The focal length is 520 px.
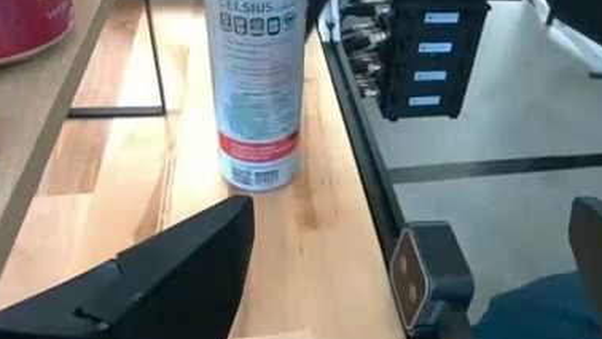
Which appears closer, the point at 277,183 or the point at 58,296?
the point at 58,296

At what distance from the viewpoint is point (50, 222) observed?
1.161 ft

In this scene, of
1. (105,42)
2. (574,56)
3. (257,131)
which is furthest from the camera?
(574,56)

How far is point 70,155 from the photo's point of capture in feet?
1.318

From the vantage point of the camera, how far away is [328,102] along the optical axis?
45.8cm

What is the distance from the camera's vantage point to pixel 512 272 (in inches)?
52.63

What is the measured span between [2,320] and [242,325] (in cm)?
24.5

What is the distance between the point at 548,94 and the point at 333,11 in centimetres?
173.7

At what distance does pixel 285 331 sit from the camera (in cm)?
29.7

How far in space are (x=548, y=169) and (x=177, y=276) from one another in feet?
5.840

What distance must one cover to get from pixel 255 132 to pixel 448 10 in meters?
0.401

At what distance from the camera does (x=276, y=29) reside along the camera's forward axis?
294mm

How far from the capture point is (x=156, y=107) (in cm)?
44.5

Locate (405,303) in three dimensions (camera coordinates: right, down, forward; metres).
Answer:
(0.059, 0.074, 0.288)

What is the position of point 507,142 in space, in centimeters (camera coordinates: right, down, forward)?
(72.9, -9.4, 174.4)

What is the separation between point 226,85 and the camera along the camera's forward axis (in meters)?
0.322

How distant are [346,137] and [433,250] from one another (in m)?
0.171

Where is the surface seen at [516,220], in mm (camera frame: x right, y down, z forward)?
(639, 153, 1471)

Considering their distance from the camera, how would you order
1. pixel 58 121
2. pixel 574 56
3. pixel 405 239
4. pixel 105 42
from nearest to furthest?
pixel 58 121
pixel 405 239
pixel 105 42
pixel 574 56

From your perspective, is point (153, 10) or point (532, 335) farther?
point (532, 335)

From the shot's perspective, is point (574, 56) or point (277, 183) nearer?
point (277, 183)

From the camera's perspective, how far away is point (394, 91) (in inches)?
27.79

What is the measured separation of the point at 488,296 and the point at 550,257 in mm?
248
